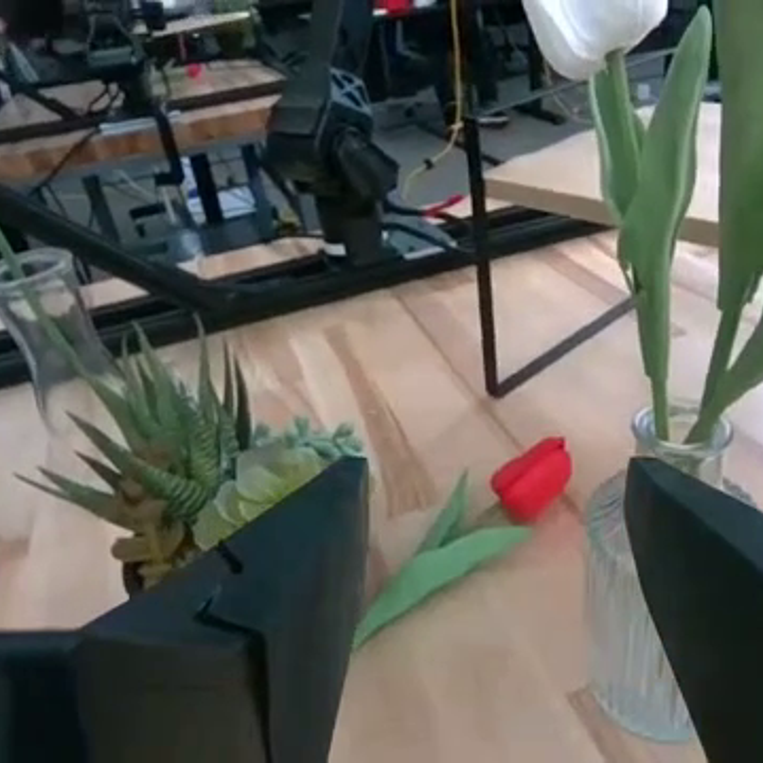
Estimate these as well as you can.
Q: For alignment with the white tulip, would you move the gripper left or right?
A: Should be right.
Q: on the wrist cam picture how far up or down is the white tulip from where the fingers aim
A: Target offset 76 mm up.
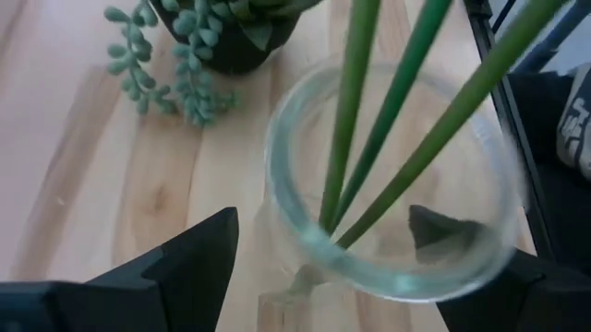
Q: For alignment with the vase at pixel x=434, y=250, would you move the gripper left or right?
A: Should be right.
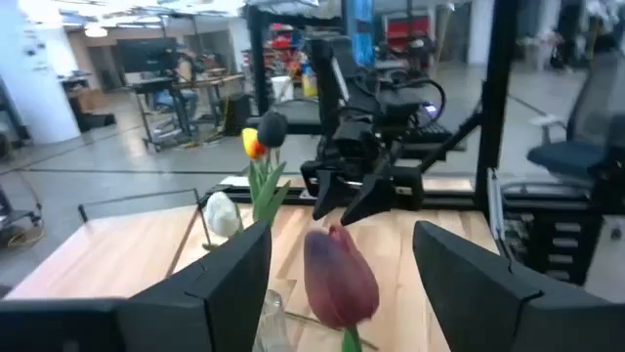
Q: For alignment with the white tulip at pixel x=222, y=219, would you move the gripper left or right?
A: Should be left.
